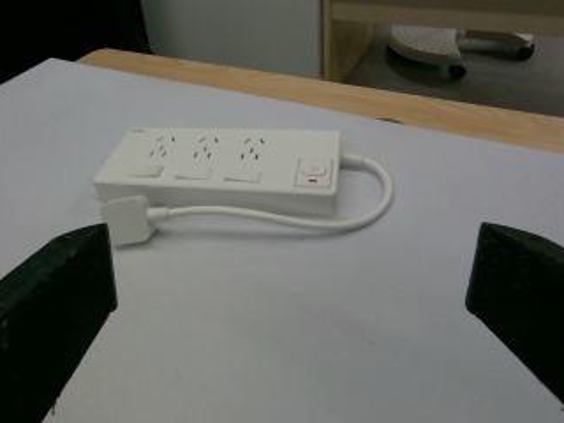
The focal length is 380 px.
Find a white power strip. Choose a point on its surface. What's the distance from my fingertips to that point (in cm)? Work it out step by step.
Where the fingertips would meet: at (285, 233), depth ≈ 11.2 cm
White power strip: at (261, 170), depth ≈ 31.9 cm
Ahead = object depth - fingertip depth = 31.9 - 11.2 = 20.7 cm
Right of the fingertips ≈ -0.3 cm
Down from the fingertips ≈ -4.1 cm
Straight-line distance = sqrt(ahead^2 + right^2 + down^2) = sqrt(20.7^2 + (-0.3)^2 + (-4.1)^2) = 21.1 cm
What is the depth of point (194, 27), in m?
1.68
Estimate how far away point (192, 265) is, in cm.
28.8
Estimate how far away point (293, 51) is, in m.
1.55
